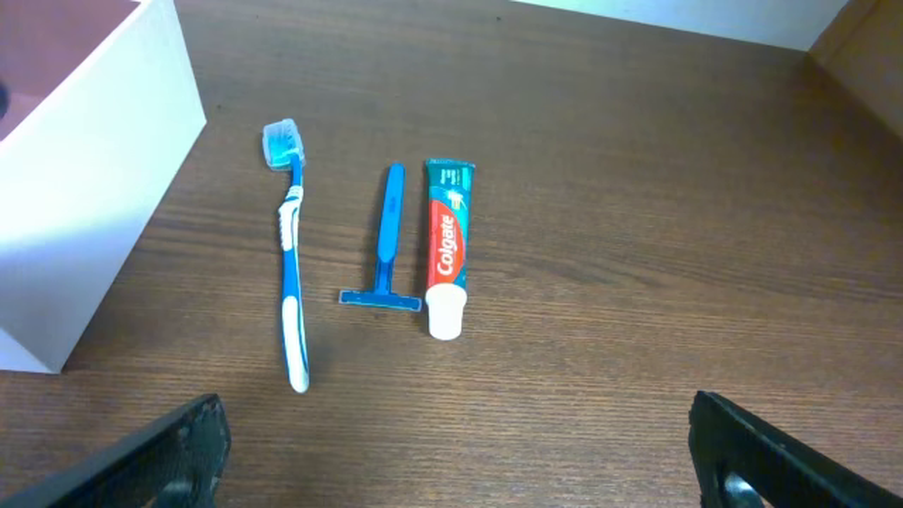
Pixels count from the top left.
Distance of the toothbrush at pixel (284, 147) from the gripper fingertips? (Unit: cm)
25.8 cm
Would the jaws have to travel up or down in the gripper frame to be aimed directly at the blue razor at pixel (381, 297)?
Down
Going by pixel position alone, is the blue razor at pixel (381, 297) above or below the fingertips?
Above
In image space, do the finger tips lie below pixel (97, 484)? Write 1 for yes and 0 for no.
0
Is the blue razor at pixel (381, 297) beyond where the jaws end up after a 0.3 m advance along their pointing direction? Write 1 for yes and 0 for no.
0
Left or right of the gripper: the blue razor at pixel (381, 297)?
Left
